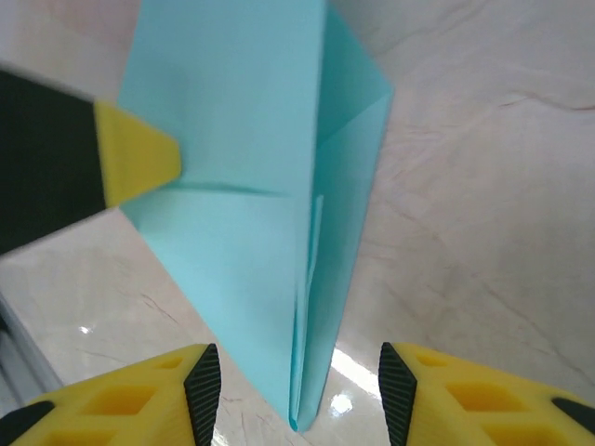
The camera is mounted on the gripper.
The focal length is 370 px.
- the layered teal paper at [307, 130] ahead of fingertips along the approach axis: 2.2 inches.
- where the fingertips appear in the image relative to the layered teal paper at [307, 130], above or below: Below.
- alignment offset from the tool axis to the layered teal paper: 0.1 inches to the right; 1.8 inches up.
